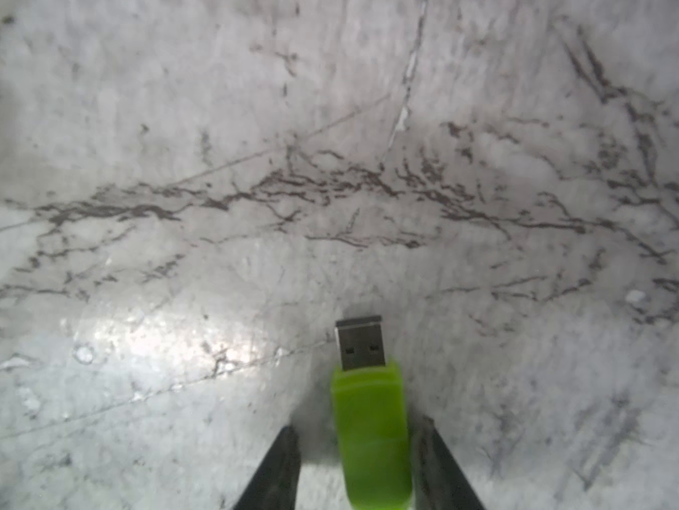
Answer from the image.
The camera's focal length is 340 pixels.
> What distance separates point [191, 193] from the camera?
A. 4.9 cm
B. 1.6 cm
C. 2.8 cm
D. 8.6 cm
D
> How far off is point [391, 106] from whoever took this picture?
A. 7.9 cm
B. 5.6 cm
A
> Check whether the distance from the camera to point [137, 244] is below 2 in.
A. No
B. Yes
A
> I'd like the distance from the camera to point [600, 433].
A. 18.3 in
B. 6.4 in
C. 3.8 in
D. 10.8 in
C
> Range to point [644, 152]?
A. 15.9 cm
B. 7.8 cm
B
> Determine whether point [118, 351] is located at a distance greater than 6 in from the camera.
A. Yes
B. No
B
